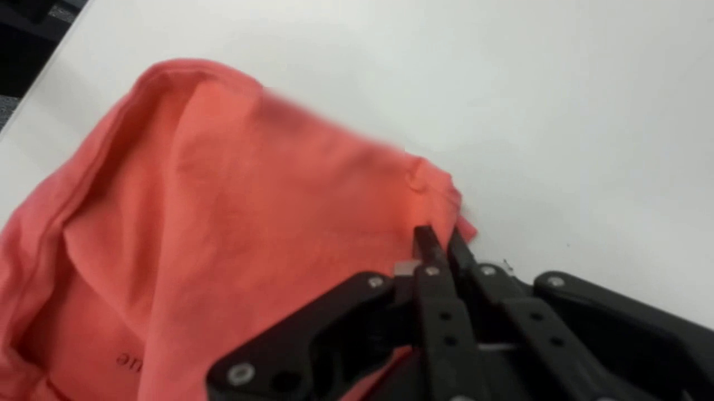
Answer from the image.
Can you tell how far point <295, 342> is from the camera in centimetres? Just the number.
9.5
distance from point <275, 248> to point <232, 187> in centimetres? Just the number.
3.0
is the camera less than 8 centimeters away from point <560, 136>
no
